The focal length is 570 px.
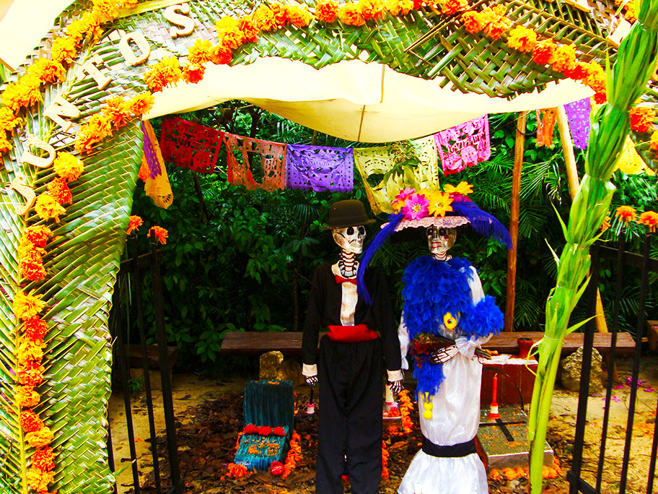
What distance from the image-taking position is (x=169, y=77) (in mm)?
2716

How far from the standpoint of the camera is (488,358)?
13.1 ft

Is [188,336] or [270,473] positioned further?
[188,336]

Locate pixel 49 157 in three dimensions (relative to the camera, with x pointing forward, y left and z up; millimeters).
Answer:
(2675, 1267, 404)

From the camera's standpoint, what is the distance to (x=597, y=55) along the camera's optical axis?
2767mm

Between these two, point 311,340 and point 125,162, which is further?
point 311,340

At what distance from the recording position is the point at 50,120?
2720mm

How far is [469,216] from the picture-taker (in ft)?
12.9

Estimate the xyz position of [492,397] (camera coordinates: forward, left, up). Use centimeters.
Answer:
(516, -152, -140)

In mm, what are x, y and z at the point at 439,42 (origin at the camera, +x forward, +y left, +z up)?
(2769, -534, 984)

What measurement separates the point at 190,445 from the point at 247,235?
8.36 ft

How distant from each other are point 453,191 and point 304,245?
11.1ft

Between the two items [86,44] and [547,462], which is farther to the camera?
[547,462]

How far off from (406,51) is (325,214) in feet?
13.9

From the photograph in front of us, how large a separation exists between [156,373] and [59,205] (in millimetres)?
4965

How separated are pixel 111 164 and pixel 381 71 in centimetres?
191

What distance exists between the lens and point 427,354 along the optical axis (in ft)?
13.0

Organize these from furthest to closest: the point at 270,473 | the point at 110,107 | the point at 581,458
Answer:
the point at 270,473 > the point at 581,458 > the point at 110,107

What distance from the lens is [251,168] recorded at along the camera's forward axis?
564 cm

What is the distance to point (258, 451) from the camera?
4801mm

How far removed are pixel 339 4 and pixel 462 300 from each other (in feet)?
6.73

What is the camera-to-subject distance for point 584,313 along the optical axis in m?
6.17

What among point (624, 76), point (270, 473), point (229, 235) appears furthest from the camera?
point (229, 235)
